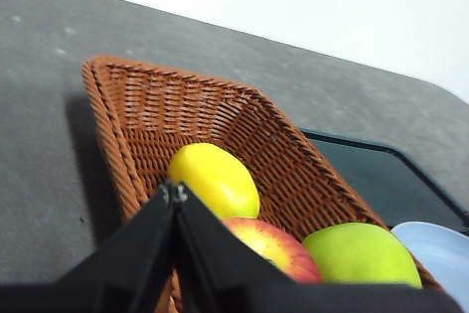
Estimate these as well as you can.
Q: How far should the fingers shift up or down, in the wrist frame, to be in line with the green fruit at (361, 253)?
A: 93 mm down
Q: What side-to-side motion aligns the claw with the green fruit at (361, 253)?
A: 102 mm right
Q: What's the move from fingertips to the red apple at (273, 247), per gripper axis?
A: 49 mm right, 77 mm down and 85 mm forward
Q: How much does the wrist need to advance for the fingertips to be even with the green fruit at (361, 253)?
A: 100 mm
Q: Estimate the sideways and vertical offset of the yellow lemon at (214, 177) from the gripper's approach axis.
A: 25 mm right and 79 mm down
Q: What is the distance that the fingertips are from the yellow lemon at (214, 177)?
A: 181 mm
